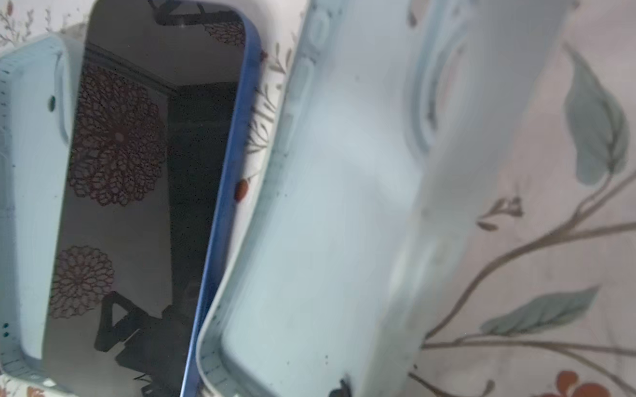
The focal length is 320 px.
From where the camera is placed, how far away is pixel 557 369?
7.4 centimetres

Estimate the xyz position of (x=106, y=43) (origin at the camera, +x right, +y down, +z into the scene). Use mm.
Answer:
(-82, -57, 144)

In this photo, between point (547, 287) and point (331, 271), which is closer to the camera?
point (547, 287)

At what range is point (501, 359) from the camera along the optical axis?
0.080 metres

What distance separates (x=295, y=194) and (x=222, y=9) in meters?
0.068

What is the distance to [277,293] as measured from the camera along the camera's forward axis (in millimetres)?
109

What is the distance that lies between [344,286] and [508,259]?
4.7cm

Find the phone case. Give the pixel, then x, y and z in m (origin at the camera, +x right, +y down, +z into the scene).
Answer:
(337, 203), at (0.007, 0.002, 0.098)

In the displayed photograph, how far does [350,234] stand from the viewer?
9.6 centimetres

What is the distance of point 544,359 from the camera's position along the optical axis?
0.076 metres

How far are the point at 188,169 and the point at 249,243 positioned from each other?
0.116 feet

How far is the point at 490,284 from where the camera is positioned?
0.083 metres

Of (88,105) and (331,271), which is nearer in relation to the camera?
(331,271)

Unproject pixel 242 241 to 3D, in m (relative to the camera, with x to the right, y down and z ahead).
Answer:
(-0.025, 0.014, 0.115)

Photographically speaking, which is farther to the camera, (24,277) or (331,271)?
(24,277)

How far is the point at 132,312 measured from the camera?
0.138 metres

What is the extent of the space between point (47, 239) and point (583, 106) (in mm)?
230

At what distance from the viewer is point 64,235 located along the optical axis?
15.3 centimetres
